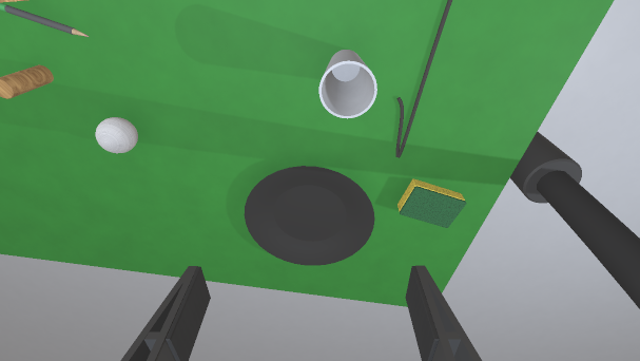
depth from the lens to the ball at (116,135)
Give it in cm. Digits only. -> 47.3
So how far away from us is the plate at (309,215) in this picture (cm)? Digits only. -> 60.5
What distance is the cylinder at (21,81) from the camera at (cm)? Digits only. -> 42.9
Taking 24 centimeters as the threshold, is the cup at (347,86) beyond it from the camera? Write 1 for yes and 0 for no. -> 1
